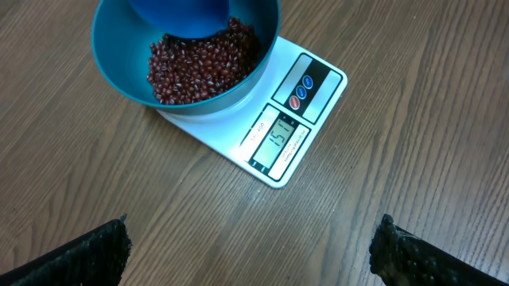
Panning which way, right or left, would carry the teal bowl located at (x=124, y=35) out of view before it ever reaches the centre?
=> Right.
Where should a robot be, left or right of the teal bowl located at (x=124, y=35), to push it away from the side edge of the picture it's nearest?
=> Left.
